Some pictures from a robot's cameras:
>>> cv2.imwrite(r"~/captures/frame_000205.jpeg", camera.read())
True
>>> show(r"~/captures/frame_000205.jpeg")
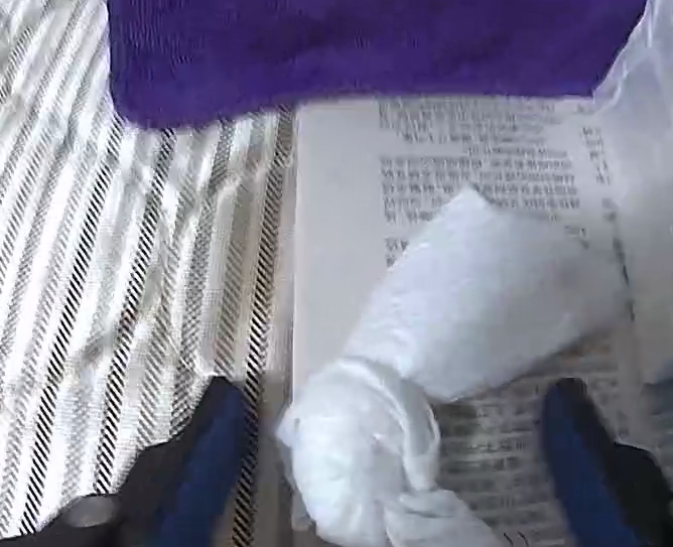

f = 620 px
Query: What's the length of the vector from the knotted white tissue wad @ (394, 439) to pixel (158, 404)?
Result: 5.2 centimetres
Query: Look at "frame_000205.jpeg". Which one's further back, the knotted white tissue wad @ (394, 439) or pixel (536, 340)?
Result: Pixel (536, 340)
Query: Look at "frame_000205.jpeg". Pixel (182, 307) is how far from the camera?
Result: 13.8 centimetres
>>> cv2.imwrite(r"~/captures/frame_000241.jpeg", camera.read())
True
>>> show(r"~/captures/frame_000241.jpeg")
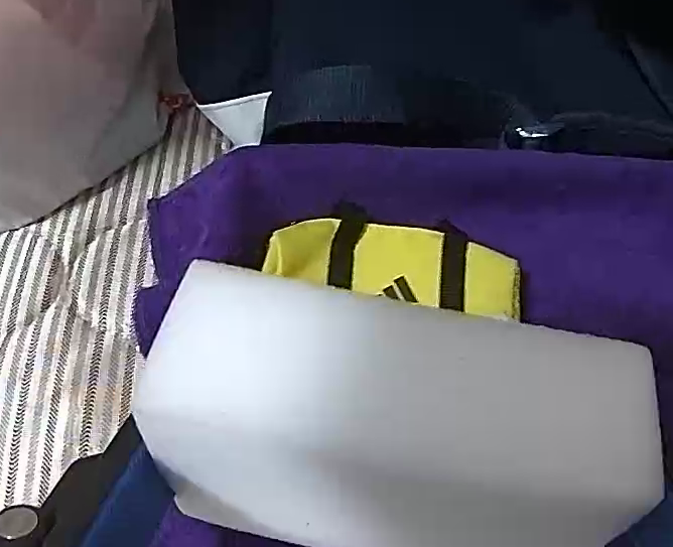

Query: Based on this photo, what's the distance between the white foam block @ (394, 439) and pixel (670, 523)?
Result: 4.5 centimetres
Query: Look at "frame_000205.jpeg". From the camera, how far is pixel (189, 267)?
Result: 14.3 centimetres
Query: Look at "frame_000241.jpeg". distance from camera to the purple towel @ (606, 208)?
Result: 30.9 centimetres
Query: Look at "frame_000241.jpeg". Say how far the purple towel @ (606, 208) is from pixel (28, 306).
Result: 29.9 centimetres
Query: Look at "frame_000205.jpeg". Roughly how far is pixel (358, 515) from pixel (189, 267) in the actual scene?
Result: 7.0 centimetres
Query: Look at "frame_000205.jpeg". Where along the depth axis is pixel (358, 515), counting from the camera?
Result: 10.4 centimetres
